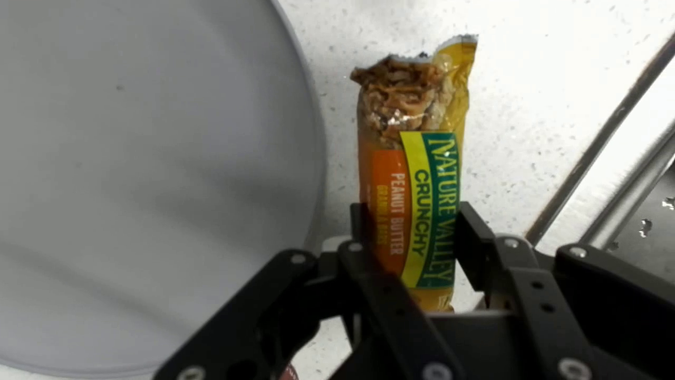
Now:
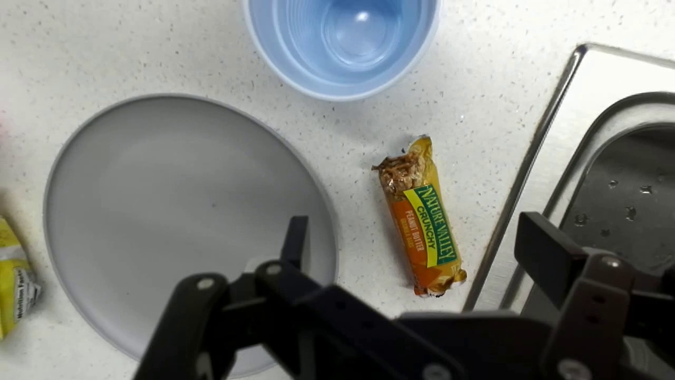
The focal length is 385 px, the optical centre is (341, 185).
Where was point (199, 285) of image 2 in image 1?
on the gripper
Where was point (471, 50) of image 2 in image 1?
out of view
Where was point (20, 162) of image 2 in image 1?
out of view
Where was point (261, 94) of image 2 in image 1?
out of view
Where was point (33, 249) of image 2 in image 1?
out of view
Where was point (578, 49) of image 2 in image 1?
out of view
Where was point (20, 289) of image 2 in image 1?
out of view
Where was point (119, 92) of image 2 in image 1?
out of view
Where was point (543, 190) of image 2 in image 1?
[625, 164]
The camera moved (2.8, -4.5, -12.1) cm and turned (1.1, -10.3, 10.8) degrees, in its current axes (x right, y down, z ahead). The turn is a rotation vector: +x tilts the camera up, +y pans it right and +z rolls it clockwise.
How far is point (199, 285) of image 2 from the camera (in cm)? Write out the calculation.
Same point in image 1: it moves with the camera, so can't triangulate
Depth by eye ≈ 10.5 cm
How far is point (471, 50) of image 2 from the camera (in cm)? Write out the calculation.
Same point in image 1: out of view, so can't triangulate
Depth by eye ≈ 28.3 cm
